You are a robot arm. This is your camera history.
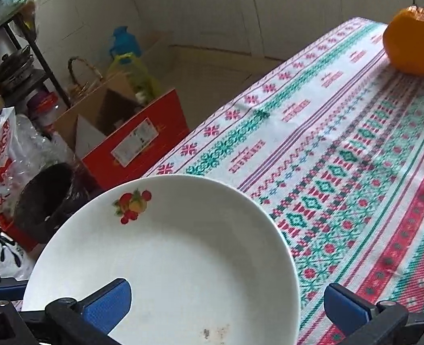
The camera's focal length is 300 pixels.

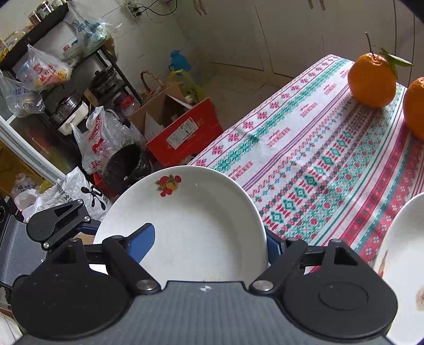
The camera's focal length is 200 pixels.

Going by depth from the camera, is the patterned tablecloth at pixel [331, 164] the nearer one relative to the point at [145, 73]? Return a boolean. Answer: true
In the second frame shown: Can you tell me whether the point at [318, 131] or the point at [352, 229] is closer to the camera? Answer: point at [352, 229]
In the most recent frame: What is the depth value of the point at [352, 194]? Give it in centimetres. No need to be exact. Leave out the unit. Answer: 16
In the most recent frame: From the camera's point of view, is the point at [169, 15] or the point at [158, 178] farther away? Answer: point at [169, 15]
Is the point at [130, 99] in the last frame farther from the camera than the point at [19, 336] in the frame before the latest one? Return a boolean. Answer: true
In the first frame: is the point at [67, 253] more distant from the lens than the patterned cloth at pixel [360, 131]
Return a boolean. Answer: false
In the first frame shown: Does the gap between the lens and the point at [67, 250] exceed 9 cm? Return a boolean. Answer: true
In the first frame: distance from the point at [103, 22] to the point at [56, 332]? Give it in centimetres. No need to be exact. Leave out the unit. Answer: 181
